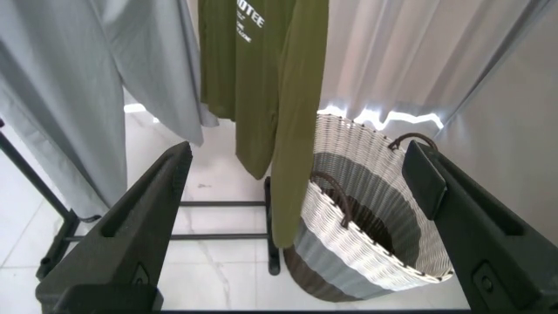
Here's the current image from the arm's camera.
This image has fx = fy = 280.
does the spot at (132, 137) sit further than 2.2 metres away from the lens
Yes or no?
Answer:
No
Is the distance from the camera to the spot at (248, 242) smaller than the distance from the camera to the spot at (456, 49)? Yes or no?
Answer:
Yes
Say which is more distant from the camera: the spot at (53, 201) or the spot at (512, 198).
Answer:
The spot at (512, 198)
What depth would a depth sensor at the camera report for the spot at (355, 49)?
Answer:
1.39 metres
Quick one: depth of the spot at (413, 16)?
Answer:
1.28 metres
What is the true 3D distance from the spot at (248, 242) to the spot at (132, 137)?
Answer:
0.76 metres
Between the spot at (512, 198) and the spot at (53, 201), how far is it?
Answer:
1.68 metres
